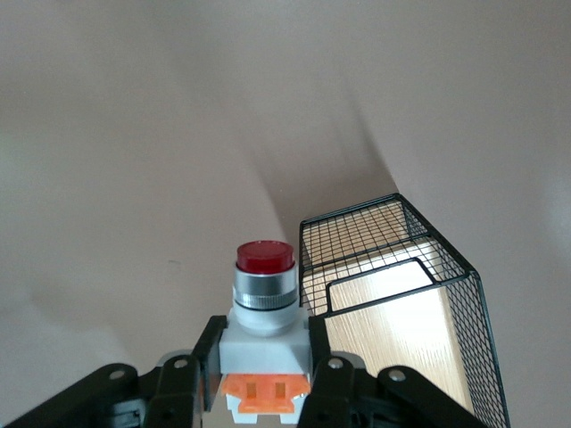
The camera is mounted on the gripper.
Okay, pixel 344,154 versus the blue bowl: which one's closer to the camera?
I can't see the blue bowl here.
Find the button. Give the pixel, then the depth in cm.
265,294, 13 cm
